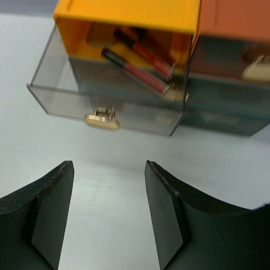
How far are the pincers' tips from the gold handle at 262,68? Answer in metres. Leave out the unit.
0.230
